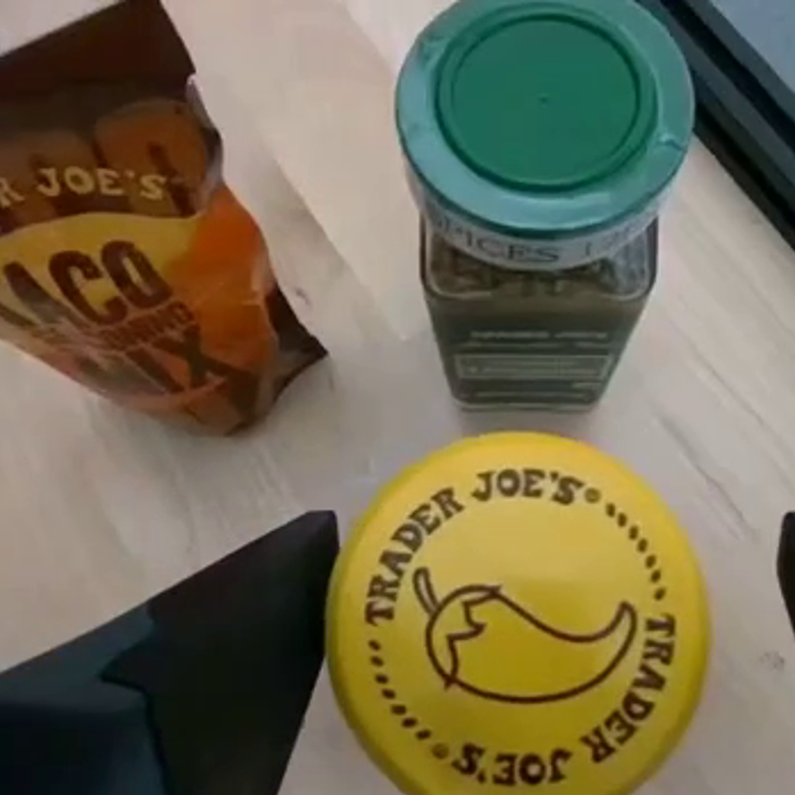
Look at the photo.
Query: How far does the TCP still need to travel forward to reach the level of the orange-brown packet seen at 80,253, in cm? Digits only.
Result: 3.1
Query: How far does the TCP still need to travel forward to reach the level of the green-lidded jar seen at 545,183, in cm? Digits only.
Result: 1.5
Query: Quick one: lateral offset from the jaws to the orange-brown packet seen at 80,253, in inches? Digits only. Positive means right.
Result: -3.2
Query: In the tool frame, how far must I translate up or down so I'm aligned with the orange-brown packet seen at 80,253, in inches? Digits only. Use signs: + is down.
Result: -1.5
